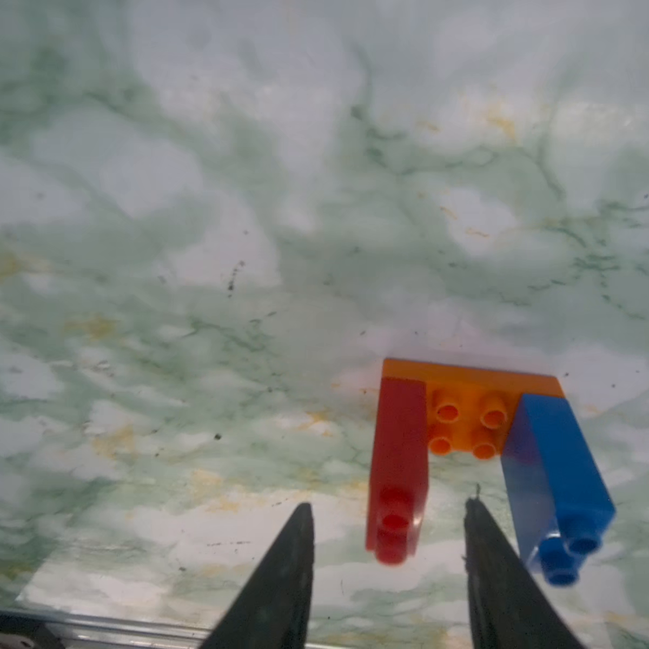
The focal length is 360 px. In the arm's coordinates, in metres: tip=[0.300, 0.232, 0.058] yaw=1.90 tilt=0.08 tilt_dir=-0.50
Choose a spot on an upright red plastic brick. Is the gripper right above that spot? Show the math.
Upright red plastic brick: at (397, 450)
Going straight down, the gripper lands at: (398, 523)
Offset right in the image ≈ -0.001 m
Offset up in the image ≈ 0.011 m
Image right, in the arm's axes = (cos(yaw), sin(yaw)) = (cos(1.90), sin(1.90)) = (-0.323, 0.946)
Image up, in the arm's axes = (-sin(yaw), cos(yaw)) = (-0.946, -0.323)
Move = offset right × image right + offset up × image up = -0.001 × (-0.323, 0.946) + 0.011 × (-0.946, -0.323) = (-0.010, -0.004) m
New position = tip + move = (0.300, 0.232) + (-0.010, -0.004) = (0.290, 0.228) m
Length of the move = √((-0.010)² + (-0.004)²) = 0.011 m
Lined up (within 0.02 m)? 0.011 < 0.02, so yes
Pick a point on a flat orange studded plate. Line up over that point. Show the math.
Flat orange studded plate: at (468, 377)
Going straight down, the gripper lands at: (398, 523)
Offset right in the image ≈ 0.023 m
Offset up in the image ≈ 0.013 m
Image right, in the arm's axes = (cos(yaw), sin(yaw)) = (cos(1.90), sin(1.90)) = (-0.323, 0.946)
Image up, in the arm's axes = (-sin(yaw), cos(yaw)) = (-0.946, -0.323)
Move = offset right × image right + offset up × image up = 0.023 × (-0.323, 0.946) + 0.013 × (-0.946, -0.323) = (-0.020, 0.018) m
New position = tip + move = (0.300, 0.232) + (-0.020, 0.018) = (0.280, 0.250) m
Length of the move = √((-0.020)² + 0.018²) = 0.027 m
Lined up before the move (within 0.02 m)? 0.027 ≥ 0.02, so no
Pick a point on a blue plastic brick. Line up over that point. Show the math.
Blue plastic brick: at (554, 466)
Going straight down, the gripper lands at: (398, 523)
Offset right in the image ≈ 0.042 m
Offset up in the image ≈ 0.009 m
Image right, in the arm's axes = (cos(yaw), sin(yaw)) = (cos(1.90), sin(1.90)) = (-0.323, 0.946)
Image up, in the arm's axes = (-sin(yaw), cos(yaw)) = (-0.946, -0.323)
Move = offset right × image right + offset up × image up = 0.042 × (-0.323, 0.946) + 0.009 × (-0.946, -0.323) = (-0.022, 0.037) m
New position = tip + move = (0.300, 0.232) + (-0.022, 0.037) = (0.278, 0.269) m
Length of the move = √((-0.022)² + 0.037²) = 0.043 m
Lined up before the move (within 0.02 m)? 0.043 ≥ 0.02, so no
